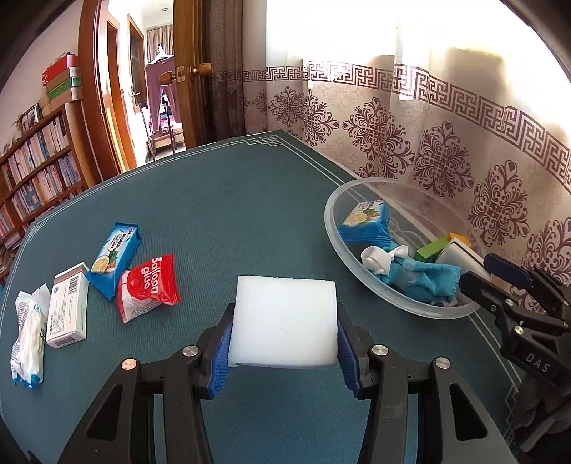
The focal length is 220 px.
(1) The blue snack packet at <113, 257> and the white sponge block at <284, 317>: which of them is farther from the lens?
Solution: the blue snack packet
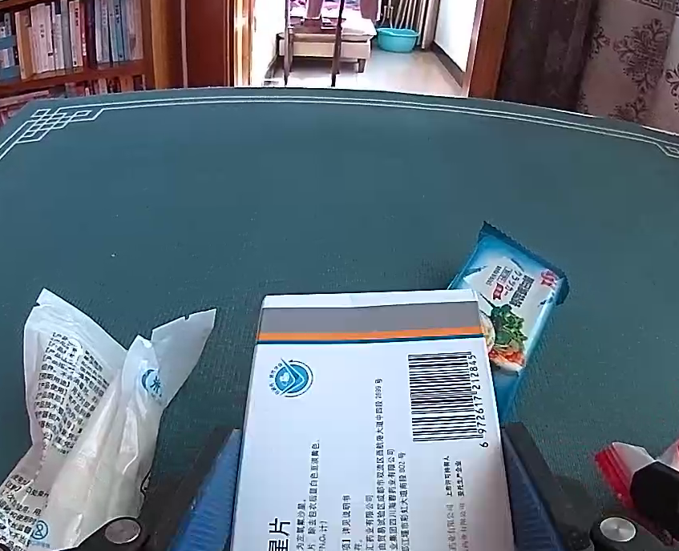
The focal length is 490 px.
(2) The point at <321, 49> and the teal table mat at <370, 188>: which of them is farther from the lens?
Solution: the point at <321, 49>
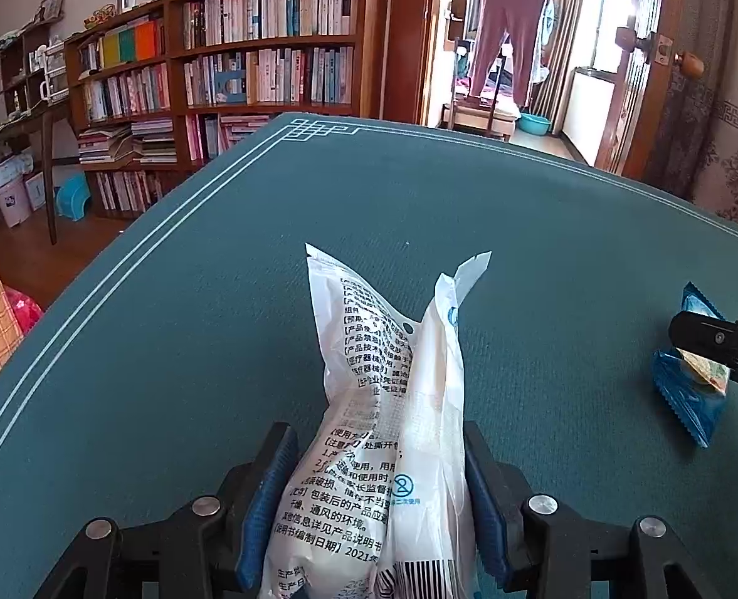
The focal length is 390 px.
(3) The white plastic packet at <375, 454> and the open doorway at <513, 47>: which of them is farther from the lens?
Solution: the open doorway
